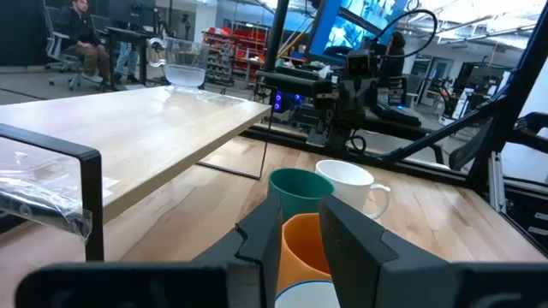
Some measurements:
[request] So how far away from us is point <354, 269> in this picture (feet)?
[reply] 0.2 feet.
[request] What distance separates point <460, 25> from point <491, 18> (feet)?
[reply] 1.1 feet.
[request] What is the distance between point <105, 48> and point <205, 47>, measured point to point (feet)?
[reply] 11.2 feet.
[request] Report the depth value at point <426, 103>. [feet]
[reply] 12.0 feet.
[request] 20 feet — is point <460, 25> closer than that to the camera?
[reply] Yes.
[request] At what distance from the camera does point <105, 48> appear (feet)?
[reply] 10.3 feet.
